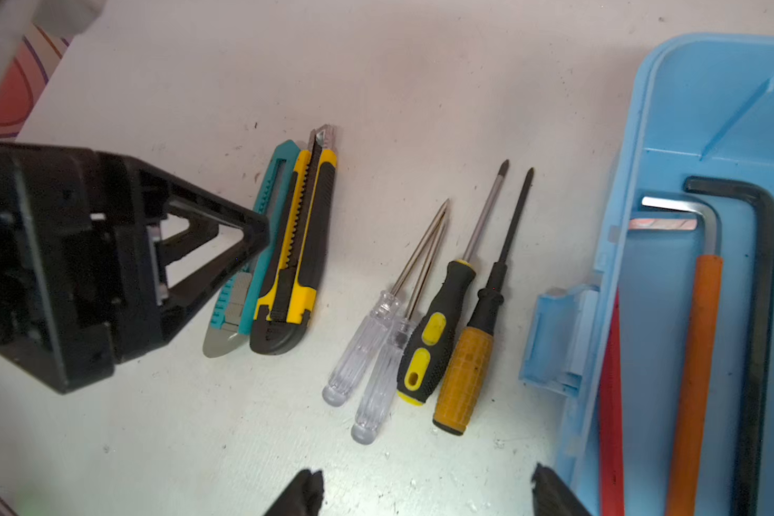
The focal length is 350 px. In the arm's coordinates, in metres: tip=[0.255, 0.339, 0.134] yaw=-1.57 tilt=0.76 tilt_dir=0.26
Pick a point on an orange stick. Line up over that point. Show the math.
Orange stick: at (693, 409)
Spot straight below the gripper: (460, 436)
Gap right in the image: about 0.117 m
Gap up in the image: about 0.013 m
Image right, in the arm's axes = (cos(yaw), sin(yaw)) = (cos(-1.57), sin(-1.57)) = (0.001, -1.000)
Image up, in the arm's axes = (-sin(yaw), cos(yaw)) = (1.000, 0.001)
Move = gap right * image right + gap up * image up = 0.117 * (0.001, -1.000) + 0.013 * (1.000, 0.001) = (0.013, -0.117) m
Target = tip + move = (0.255, 0.339) + (0.013, -0.117) = (0.268, 0.222) m
Distance to move = sqrt(0.013^2 + (-0.117)^2) = 0.118 m
Lined up already (within 0.02 m)? 0.118 >= 0.02, so no
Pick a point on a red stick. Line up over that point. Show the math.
Red stick: at (611, 409)
Spot straight below the gripper: (460, 436)
Gap right in the image: about 0.080 m
Gap up in the image: about 0.013 m
Image right, in the arm's axes = (cos(yaw), sin(yaw)) = (cos(-1.57), sin(-1.57)) = (0.001, -1.000)
Image up, in the arm's axes = (-sin(yaw), cos(yaw)) = (1.000, 0.001)
Move = gap right * image right + gap up * image up = 0.080 * (0.001, -1.000) + 0.013 * (1.000, 0.001) = (0.013, -0.080) m
Target = tip + move = (0.255, 0.339) + (0.013, -0.080) = (0.268, 0.259) m
Distance to move = sqrt(0.013^2 + (-0.080)^2) = 0.081 m
Lined up already (within 0.02 m)? 0.081 >= 0.02, so no
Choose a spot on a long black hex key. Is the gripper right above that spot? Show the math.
Long black hex key: at (758, 354)
Spot straight below the gripper: (460, 436)
Gap right in the image: about 0.153 m
Gap up in the image: about 0.037 m
Image right, in the arm's axes = (cos(yaw), sin(yaw)) = (cos(-1.57), sin(-1.57)) = (0.001, -1.000)
Image up, in the arm's axes = (-sin(yaw), cos(yaw)) = (1.000, 0.001)
Move = gap right * image right + gap up * image up = 0.153 * (0.001, -1.000) + 0.037 * (1.000, 0.001) = (0.037, -0.153) m
Target = tip + move = (0.255, 0.339) + (0.037, -0.153) = (0.292, 0.186) m
Distance to move = sqrt(0.037^2 + (-0.153)^2) = 0.157 m
Lined up (within 0.02 m)? 0.157 >= 0.02, so no
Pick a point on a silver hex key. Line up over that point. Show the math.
Silver hex key: at (699, 212)
Spot straight below the gripper: (460, 436)
Gap right in the image: about 0.140 m
Gap up in the image: about 0.112 m
Image right, in the arm's axes = (cos(yaw), sin(yaw)) = (cos(-1.57), sin(-1.57)) = (0.001, -1.000)
Image up, in the arm's axes = (-sin(yaw), cos(yaw)) = (1.000, 0.001)
Move = gap right * image right + gap up * image up = 0.140 * (0.001, -1.000) + 0.112 * (1.000, 0.001) = (0.112, -0.140) m
Target = tip + move = (0.255, 0.339) + (0.112, -0.140) = (0.367, 0.199) m
Distance to move = sqrt(0.112^2 + (-0.140)^2) = 0.179 m
Lined up already (within 0.02 m)? 0.179 >= 0.02, so no
